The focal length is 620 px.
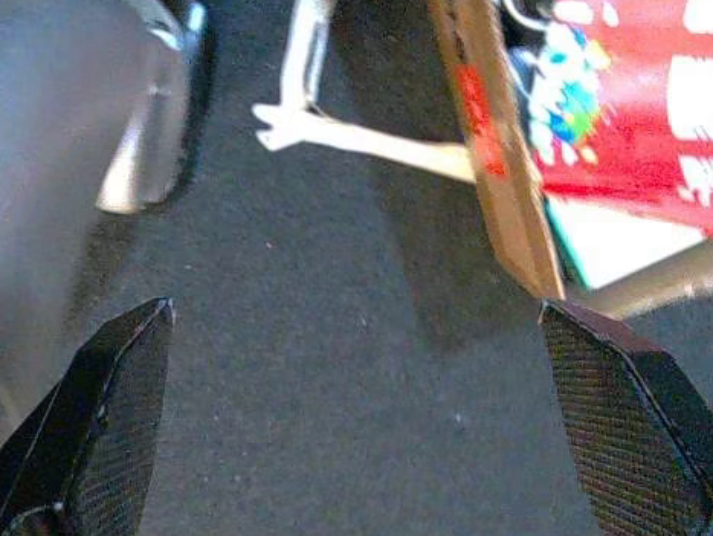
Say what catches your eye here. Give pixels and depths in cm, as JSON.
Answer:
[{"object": "cardboard box", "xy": [474, 95], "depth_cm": 44.1}]

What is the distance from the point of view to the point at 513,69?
403 mm

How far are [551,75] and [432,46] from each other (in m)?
0.14

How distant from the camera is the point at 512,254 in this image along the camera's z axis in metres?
0.51

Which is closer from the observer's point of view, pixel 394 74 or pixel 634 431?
pixel 634 431

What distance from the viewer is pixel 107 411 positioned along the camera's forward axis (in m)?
0.08

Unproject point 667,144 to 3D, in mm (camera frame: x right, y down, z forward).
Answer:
(194, -78, 399)

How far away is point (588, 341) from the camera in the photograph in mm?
98

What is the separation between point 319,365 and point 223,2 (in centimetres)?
33.4

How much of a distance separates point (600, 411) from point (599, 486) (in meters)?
0.01

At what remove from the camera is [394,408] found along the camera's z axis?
24.75 inches

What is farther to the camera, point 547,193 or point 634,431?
point 547,193

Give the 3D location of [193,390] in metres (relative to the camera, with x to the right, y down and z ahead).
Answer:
(-0.157, 0.117, 0.586)

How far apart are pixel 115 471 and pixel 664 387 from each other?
0.07m

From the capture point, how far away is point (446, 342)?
60.7cm

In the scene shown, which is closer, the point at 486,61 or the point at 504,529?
the point at 486,61

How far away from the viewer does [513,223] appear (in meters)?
0.47

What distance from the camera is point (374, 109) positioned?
20.48 inches
